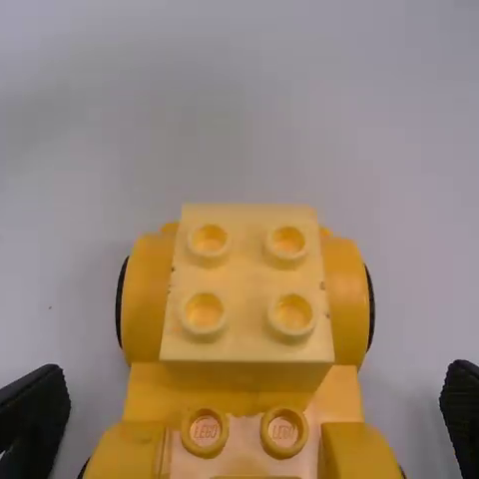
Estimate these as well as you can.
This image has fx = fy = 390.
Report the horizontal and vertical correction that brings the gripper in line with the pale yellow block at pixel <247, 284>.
0.1 in left, 1.2 in up
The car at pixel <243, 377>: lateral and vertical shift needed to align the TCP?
0.1 in left, 0.6 in up
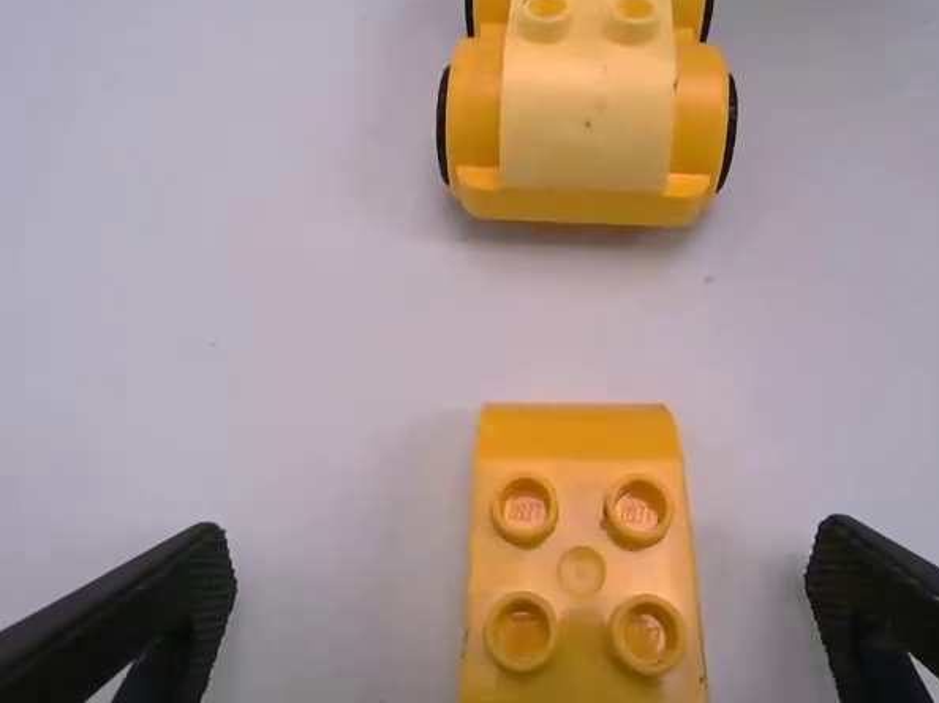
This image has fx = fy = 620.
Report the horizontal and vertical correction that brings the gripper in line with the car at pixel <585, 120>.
0.5 in right, 2.3 in up
